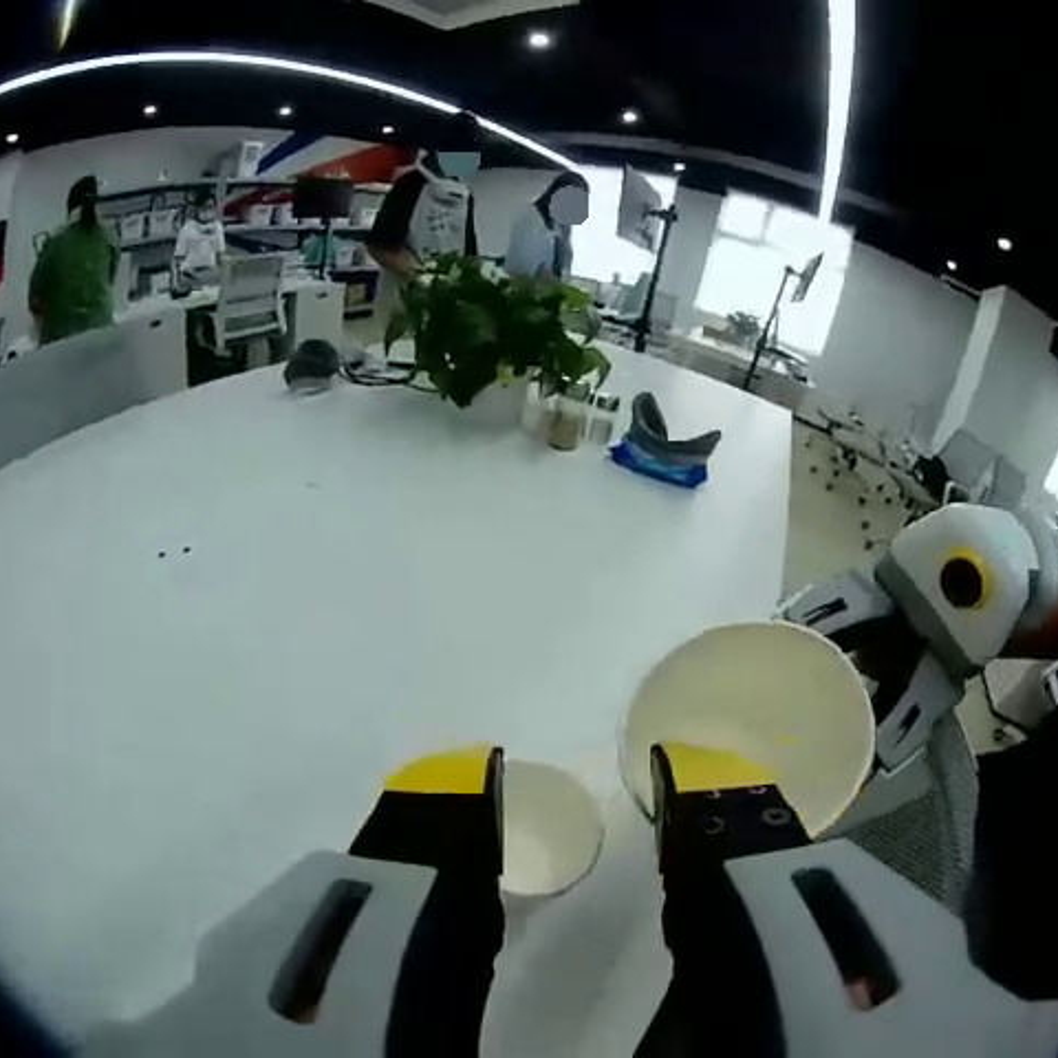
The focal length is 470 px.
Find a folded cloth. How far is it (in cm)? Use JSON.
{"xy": [664, 450], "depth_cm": 78.0}
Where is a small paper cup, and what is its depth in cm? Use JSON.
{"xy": [545, 825], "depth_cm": 19.5}
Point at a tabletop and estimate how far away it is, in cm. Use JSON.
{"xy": [254, 618], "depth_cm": 36.1}
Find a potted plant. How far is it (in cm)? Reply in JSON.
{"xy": [492, 331], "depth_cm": 66.7}
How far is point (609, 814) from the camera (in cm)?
29.6
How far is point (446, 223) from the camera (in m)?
1.37
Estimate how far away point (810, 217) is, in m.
4.04
